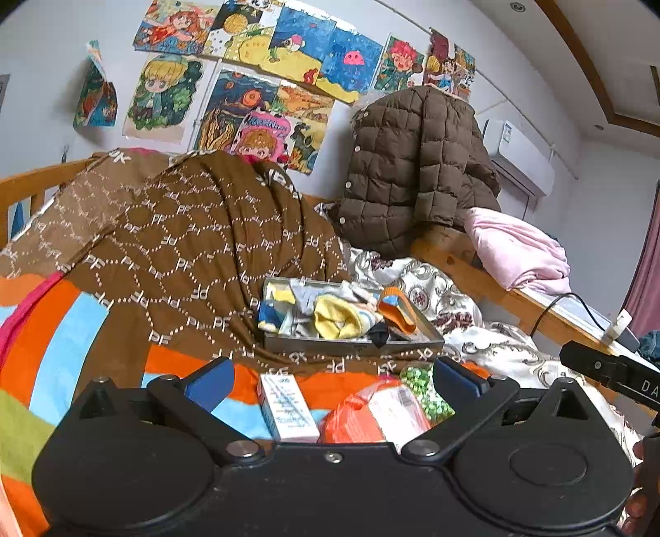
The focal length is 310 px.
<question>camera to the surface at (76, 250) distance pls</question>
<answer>Maybe 366 millimetres.</answer>
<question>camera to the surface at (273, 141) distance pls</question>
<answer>Maybe 1193 millimetres.</answer>
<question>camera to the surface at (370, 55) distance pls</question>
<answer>Maybe 1168 millimetres.</answer>
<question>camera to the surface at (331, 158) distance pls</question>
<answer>Maybe 1330 millimetres.</answer>
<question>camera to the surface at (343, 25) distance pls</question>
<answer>Maybe 1053 millimetres.</answer>
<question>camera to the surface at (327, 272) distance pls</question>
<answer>Maybe 817 millimetres.</answer>
